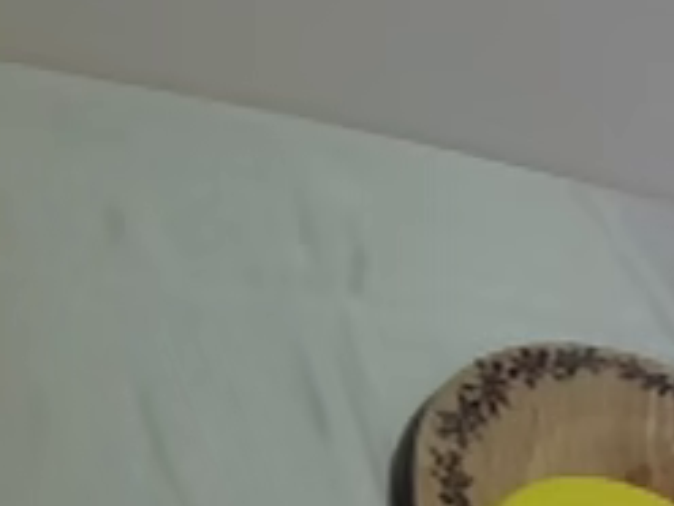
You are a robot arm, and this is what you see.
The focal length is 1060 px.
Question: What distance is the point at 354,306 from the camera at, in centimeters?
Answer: About 50.7 centimeters.

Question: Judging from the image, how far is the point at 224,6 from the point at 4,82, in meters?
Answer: Approximately 0.141 meters.

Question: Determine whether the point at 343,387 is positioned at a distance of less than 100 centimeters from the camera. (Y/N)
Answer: Y.

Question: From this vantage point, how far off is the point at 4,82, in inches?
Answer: I'd estimate 23.6 inches.

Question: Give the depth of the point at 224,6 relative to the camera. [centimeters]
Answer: Around 62.7 centimeters.

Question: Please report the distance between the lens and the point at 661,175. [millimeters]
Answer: Around 732 millimeters.

